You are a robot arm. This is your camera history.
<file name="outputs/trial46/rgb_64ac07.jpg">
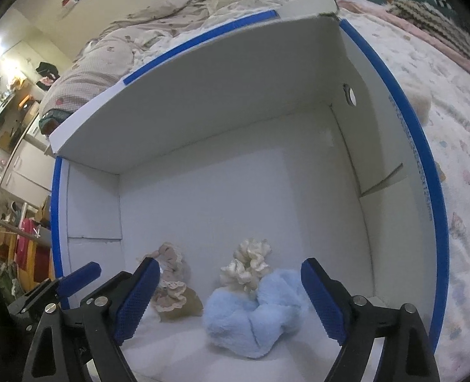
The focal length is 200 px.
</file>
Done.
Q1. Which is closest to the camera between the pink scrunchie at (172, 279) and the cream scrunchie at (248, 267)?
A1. The cream scrunchie

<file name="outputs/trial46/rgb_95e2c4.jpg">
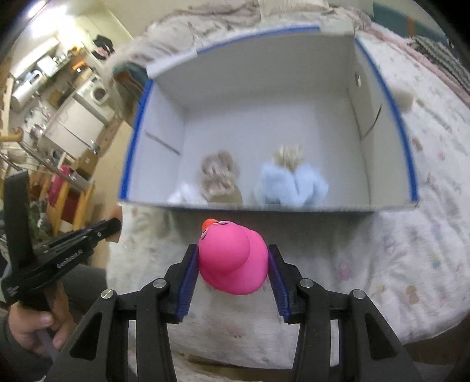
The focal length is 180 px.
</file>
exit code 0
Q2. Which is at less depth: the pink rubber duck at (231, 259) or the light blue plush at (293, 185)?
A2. The pink rubber duck

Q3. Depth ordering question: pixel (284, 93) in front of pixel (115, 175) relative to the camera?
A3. Yes

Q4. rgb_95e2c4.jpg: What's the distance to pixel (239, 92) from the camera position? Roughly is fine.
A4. 11 inches

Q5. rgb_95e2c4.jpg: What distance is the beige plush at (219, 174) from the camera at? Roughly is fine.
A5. 10 inches

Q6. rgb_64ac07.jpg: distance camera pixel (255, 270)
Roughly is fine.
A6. 6 inches

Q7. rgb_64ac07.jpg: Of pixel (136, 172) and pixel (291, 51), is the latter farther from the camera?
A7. No

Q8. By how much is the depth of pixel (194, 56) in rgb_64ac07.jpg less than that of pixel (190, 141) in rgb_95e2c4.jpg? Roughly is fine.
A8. 8 inches

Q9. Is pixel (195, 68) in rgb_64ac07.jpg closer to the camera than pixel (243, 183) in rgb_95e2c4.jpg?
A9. Yes

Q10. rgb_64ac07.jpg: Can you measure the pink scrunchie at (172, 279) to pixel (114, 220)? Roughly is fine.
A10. 6 inches

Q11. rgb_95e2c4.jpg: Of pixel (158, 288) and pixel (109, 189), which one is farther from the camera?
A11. Pixel (109, 189)

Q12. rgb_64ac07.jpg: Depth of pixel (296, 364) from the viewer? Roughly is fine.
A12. 3 inches

